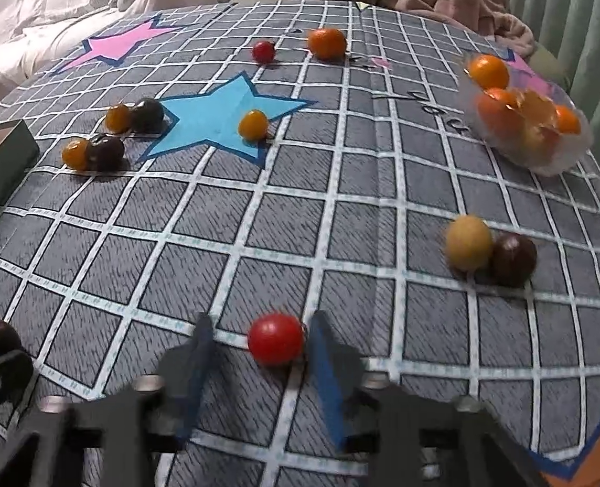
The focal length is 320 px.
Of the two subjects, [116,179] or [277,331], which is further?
[116,179]

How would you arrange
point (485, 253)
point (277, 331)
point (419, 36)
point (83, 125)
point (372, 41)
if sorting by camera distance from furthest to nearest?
point (419, 36) > point (372, 41) > point (83, 125) > point (485, 253) > point (277, 331)

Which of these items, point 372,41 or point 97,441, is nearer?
point 97,441

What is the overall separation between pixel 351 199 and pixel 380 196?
1.7cm

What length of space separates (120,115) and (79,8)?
1.744 metres

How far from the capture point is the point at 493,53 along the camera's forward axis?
0.352 meters

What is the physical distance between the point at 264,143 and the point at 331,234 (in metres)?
0.081

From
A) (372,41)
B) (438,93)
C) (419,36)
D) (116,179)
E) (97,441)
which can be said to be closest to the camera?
(97,441)

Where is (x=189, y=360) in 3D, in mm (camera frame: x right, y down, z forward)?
(-32, 35, 87)

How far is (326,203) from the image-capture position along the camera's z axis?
0.553ft

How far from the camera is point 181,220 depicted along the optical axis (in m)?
0.159

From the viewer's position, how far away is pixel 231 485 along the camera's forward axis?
0.296 feet

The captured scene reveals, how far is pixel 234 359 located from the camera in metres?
0.120

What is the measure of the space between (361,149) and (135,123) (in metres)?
0.159

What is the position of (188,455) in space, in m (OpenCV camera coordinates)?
(-0.039, 0.079, 0.096)

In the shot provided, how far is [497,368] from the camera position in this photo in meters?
0.118

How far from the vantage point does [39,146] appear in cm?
20.7

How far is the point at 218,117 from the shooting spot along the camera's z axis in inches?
8.49

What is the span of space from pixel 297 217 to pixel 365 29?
33.8cm

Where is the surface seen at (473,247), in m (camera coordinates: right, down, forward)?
(0.080, 0.002, 0.133)

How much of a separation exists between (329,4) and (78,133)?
1.398 ft

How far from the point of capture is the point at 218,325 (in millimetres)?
128

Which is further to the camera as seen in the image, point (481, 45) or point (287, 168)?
point (481, 45)
